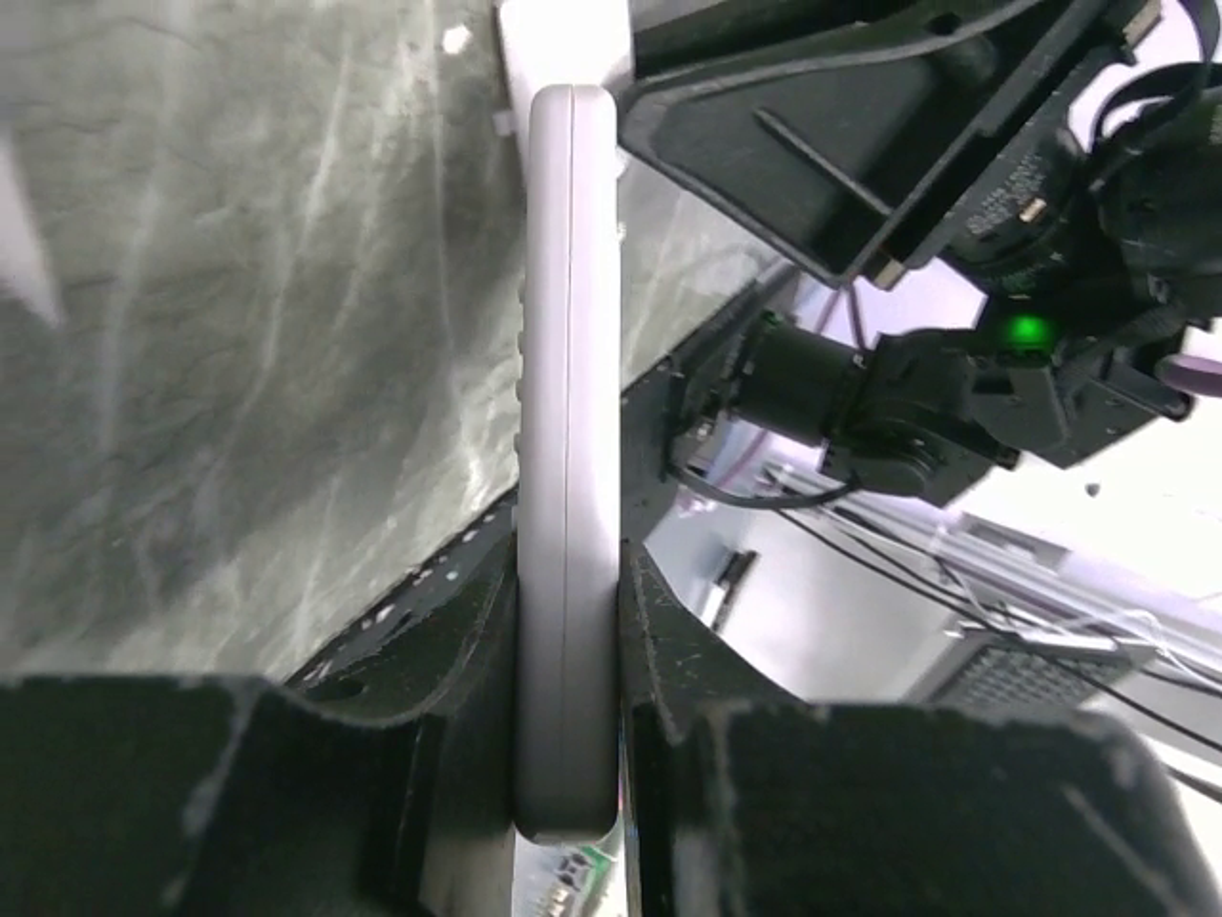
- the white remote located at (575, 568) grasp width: 1.6 centimeters.
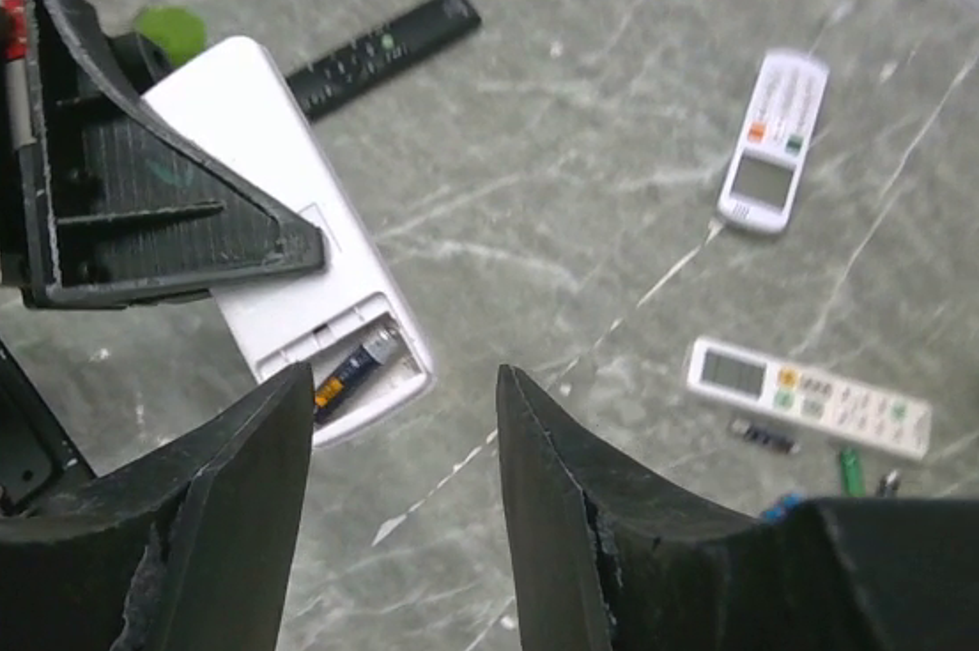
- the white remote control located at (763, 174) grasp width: 4.6 centimeters.
